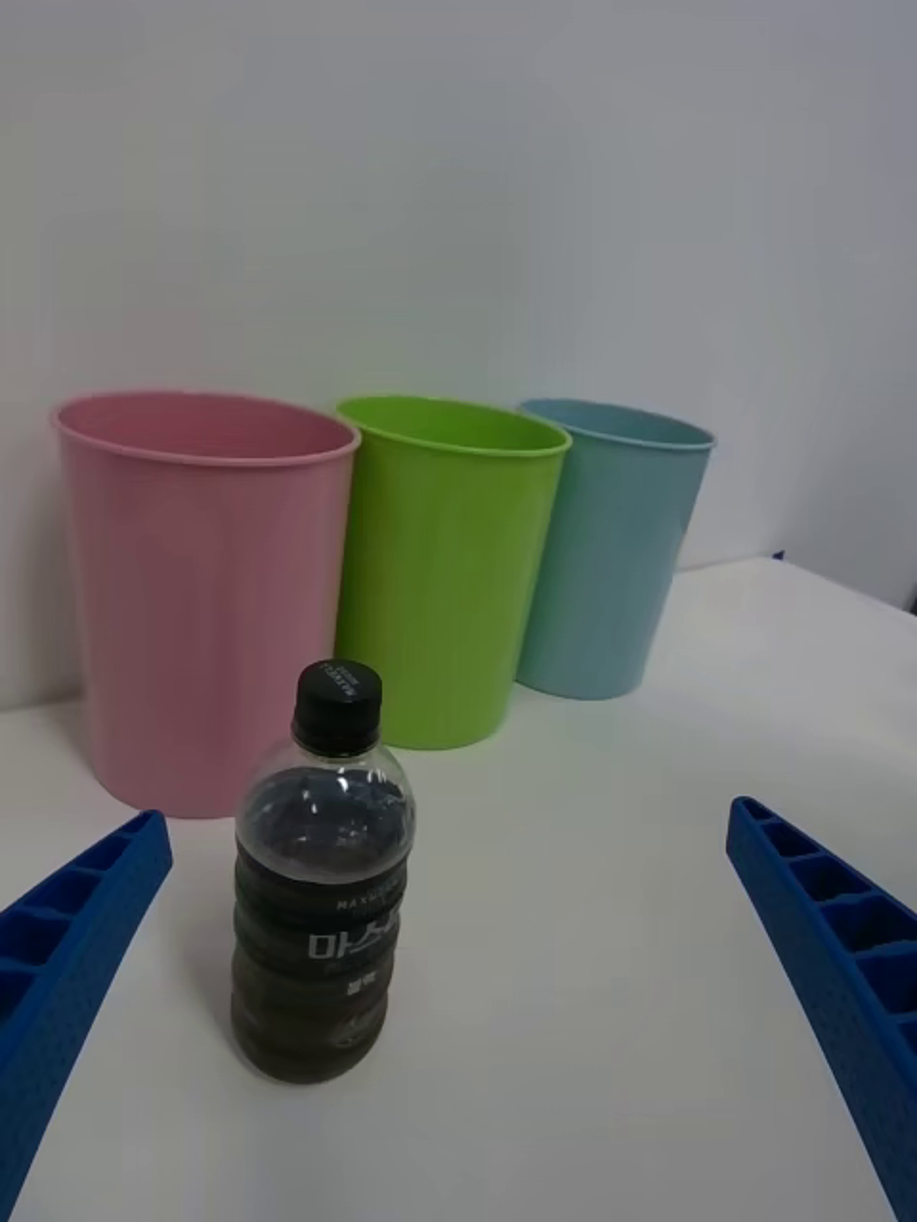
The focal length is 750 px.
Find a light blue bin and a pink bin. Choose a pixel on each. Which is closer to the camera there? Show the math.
Light blue bin: at (608, 548), depth ≈ 57.8 cm
Pink bin: at (199, 592), depth ≈ 38.5 cm
Depths: 38.5 < 57.8
Closer to the camera: pink bin
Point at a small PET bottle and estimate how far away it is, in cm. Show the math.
Pixel: (323, 886)
Edges: (236, 859), (406, 885)
Size in pixels = √((406 - 236)² + (885 - 859)²) = 172 px
True size ≈ 6.5 cm
Distance = focal length × true size / size in pixels = 750 × 6.5 / 172 = 28.3 cm
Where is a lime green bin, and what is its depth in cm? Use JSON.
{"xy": [442, 566], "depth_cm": 48.2}
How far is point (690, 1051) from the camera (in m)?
0.344
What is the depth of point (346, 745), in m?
0.260
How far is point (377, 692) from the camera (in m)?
0.262
